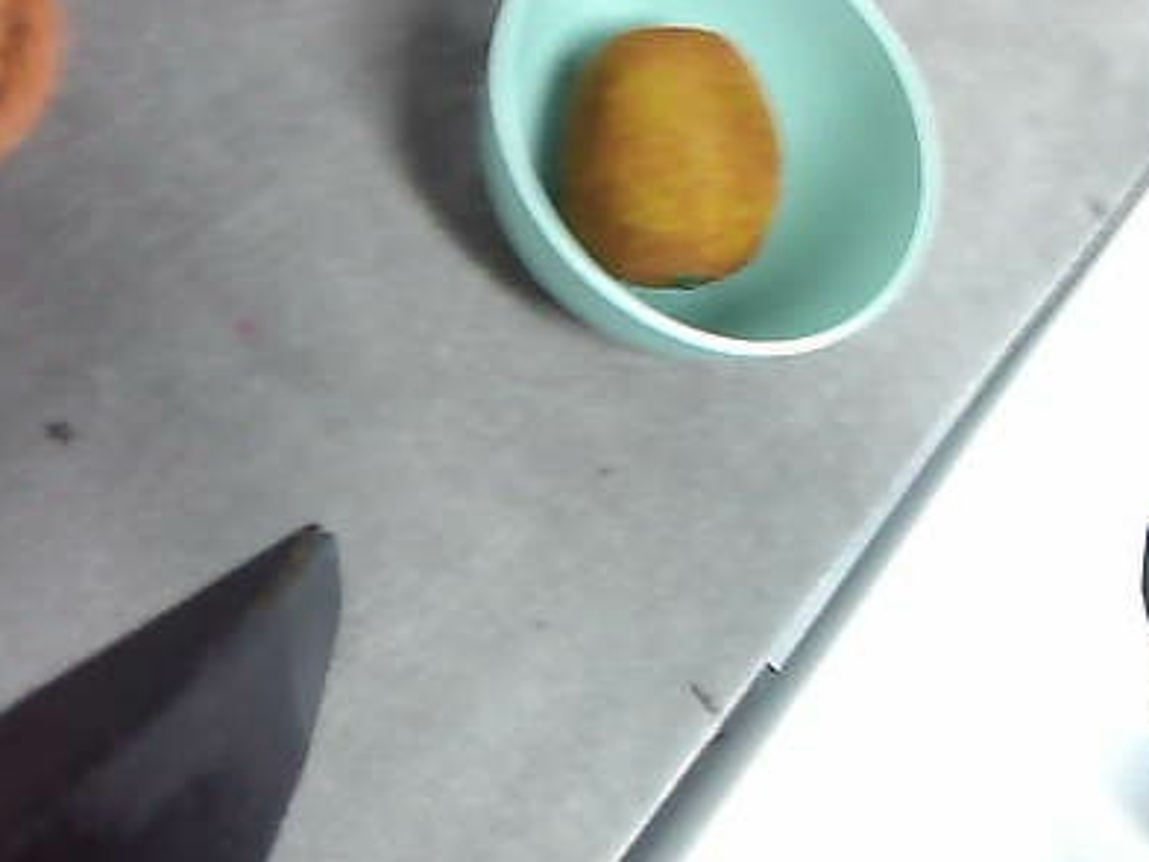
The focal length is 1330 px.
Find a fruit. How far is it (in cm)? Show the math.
Position in the image: (666, 156)
Endpoints: (669, 27), (669, 285)
Span in the image = 285 - 27 = 258 px
Real span ≈ 6.7 cm
Depth = focal length × real span / span in the image = 1330 × 6.7 / 258 = 34.5 cm
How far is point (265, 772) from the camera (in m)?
0.11
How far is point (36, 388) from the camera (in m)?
0.28
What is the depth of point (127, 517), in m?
0.28
